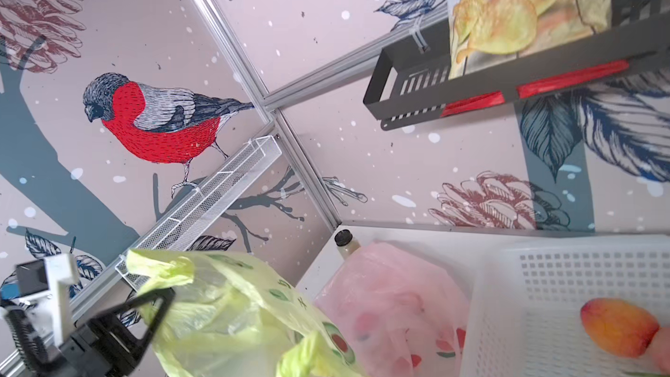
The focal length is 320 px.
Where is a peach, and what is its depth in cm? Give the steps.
Pixel: (620, 325)
Edges: (606, 351), (627, 302)
Apparent size = sqrt((627 - 606)**2 + (351 - 302)**2) = 53 px
Real size ~ 6.3 cm
Distance from the camera = focal length * real size / apparent size = 320 * 6.3 / 53 = 38.0 cm
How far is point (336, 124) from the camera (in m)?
0.814
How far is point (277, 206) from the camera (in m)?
0.941
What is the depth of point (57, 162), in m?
0.619
